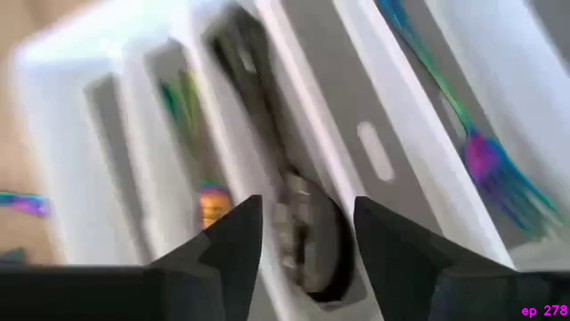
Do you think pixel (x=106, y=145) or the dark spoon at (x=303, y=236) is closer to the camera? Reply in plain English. The dark spoon at (x=303, y=236), I think.
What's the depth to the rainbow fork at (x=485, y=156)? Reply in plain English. Roughly 17.3 cm.
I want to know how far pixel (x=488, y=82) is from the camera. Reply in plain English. Estimated at 17.2 cm.
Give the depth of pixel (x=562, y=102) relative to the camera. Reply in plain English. Depth: 15.0 cm.
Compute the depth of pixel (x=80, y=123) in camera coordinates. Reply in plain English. Around 24.3 cm.
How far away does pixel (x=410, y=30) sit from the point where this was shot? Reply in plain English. I'd say 19.4 cm.
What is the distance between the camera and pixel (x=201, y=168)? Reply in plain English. The depth is 21.9 cm.
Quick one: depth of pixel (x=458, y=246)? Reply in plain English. 6.9 cm from the camera.
